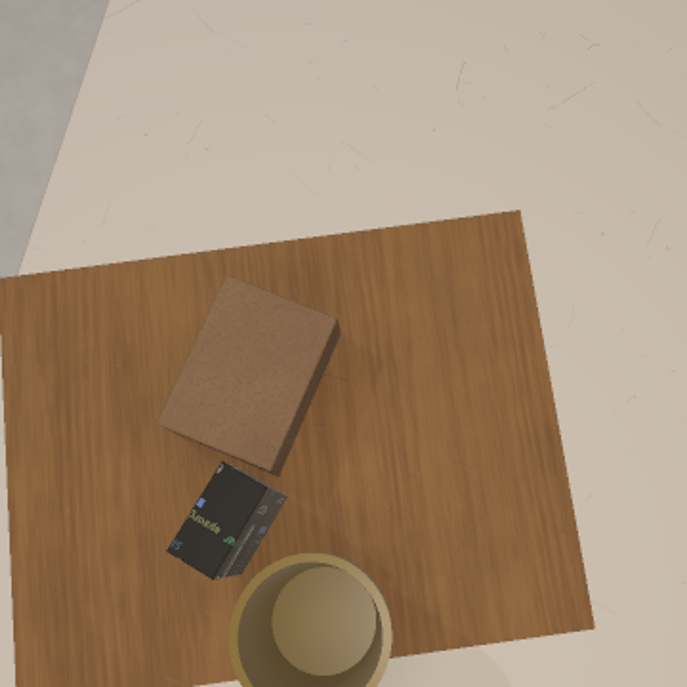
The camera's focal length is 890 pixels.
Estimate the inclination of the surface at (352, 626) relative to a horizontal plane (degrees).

0 degrees

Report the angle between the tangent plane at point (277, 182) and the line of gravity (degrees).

90 degrees

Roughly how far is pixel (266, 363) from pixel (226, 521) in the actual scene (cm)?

10.1 cm

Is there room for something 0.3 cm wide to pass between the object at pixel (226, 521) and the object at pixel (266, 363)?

yes

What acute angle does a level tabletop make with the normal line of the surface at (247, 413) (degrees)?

90 degrees

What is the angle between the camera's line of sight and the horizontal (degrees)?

77 degrees

